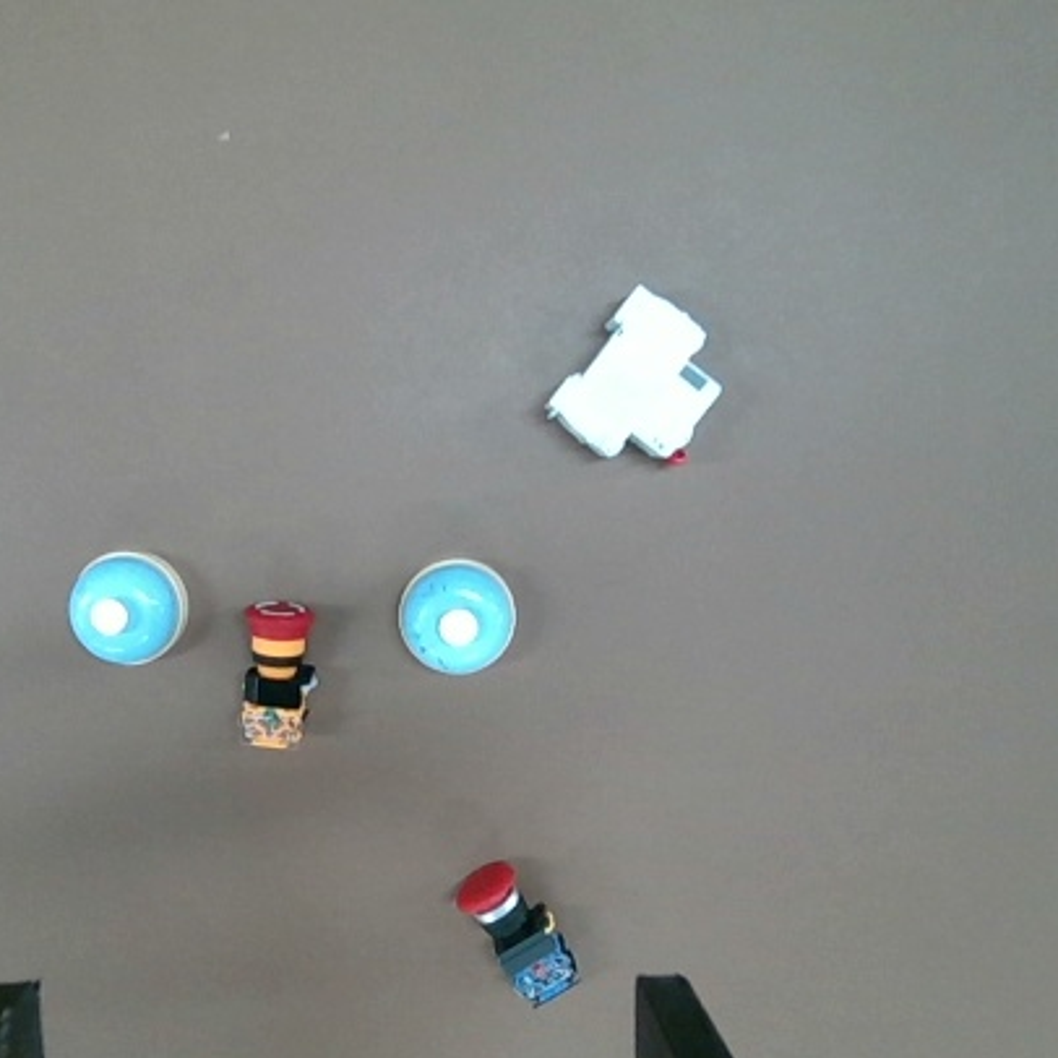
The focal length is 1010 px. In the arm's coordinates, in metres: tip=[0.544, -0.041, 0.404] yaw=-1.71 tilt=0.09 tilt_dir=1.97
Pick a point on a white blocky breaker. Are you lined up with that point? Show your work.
White blocky breaker: at (644, 392)
Going straight down, the gripper lands at: (430, 629)
Gap right in the image ≈ 0.109 m
Gap up in the image ≈ 0.121 m
Image right, in the arm's axes = (cos(yaw), sin(yaw)) = (cos(-1.71), sin(-1.71)) = (-0.139, -0.990)
Image up, in the arm's axes = (-sin(yaw), cos(yaw)) = (0.990, -0.139)
Move = gap right · image right + gap up · image up = 0.109 · (-0.139, -0.990) + 0.121 · (0.990, -0.139) = (0.105, -0.125) m
New position = tip + move = (0.544, -0.041) + (0.105, -0.125) = (0.649, -0.166) m
Distance to move = √(0.105² + (-0.125)²) = 0.163 m
Lined up (within 0.02 m)? 0.163 ≥ 0.02, so no
